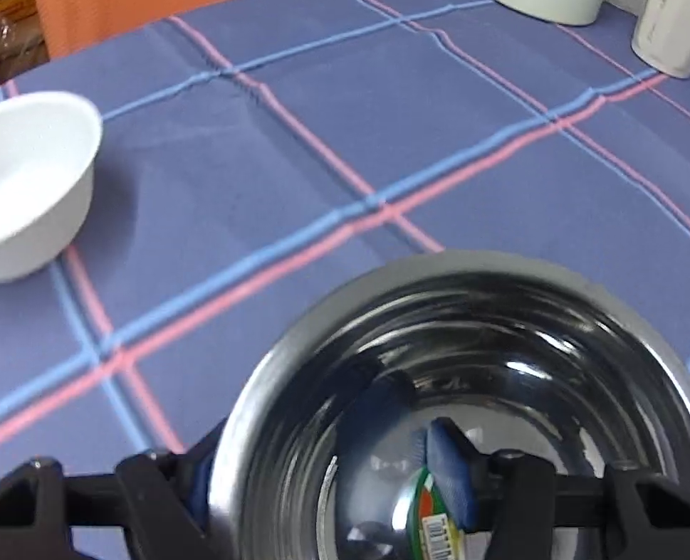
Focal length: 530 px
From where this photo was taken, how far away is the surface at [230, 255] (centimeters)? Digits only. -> 24.1
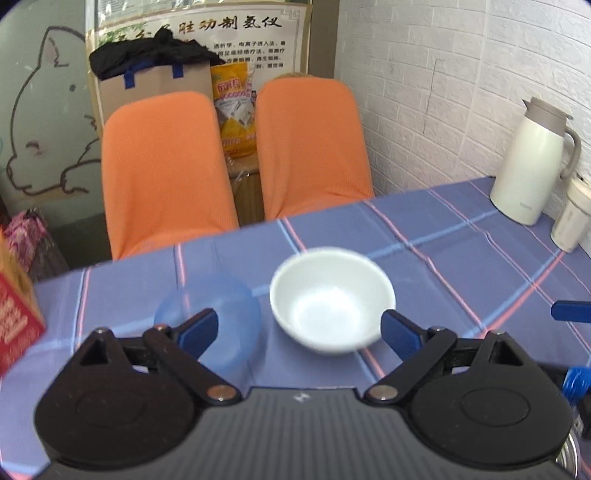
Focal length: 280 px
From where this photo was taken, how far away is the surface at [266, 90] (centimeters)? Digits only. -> 70.0
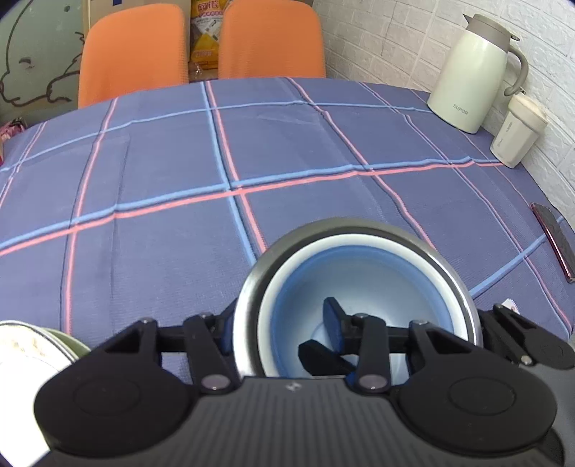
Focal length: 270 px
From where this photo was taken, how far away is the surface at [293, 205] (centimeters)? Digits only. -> 22.8
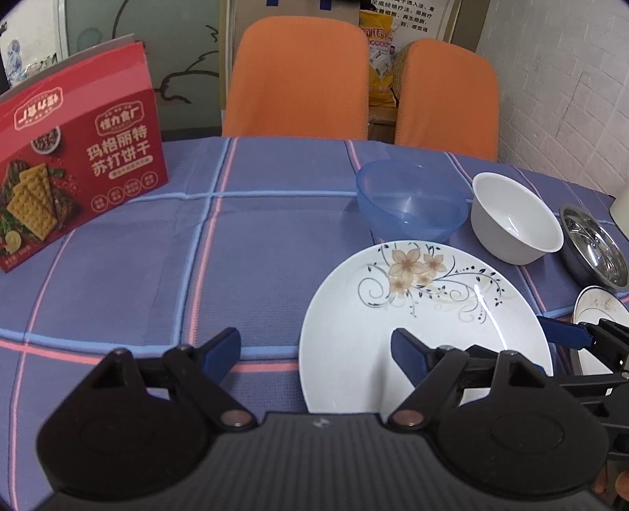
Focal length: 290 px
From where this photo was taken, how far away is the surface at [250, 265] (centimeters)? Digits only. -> 21.7
